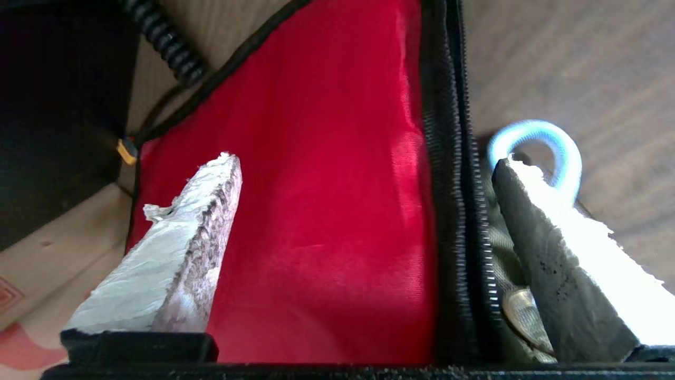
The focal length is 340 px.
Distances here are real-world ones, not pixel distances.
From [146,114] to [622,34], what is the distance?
1.096ft

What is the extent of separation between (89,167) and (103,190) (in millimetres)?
71

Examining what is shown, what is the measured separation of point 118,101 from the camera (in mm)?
291

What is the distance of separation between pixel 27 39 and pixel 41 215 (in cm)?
20.8

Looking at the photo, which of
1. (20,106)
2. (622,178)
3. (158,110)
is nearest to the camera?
(622,178)

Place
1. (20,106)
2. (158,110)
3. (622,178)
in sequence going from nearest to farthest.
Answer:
(622,178)
(20,106)
(158,110)

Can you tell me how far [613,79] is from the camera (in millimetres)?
144

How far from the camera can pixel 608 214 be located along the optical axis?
17.5 centimetres

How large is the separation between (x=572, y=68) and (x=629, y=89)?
0.94 inches

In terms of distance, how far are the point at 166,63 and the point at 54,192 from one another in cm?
18.7

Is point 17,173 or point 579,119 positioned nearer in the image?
point 579,119

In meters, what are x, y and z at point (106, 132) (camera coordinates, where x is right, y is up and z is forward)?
(-0.210, 0.055, 0.310)

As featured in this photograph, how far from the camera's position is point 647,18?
12.9cm

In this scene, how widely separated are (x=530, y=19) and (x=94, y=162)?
0.375 meters

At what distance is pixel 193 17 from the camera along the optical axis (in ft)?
0.741

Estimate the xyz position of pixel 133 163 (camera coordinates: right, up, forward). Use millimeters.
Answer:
(-224, 31, 375)

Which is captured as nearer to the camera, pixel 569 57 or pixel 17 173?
pixel 569 57

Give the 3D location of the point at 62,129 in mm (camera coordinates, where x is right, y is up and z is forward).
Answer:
(-210, 48, 261)

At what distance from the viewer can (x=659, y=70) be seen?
5.34 inches

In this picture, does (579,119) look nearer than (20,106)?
Yes

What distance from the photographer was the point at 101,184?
37.9 cm

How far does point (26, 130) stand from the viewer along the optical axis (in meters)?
0.233

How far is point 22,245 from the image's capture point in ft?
1.075
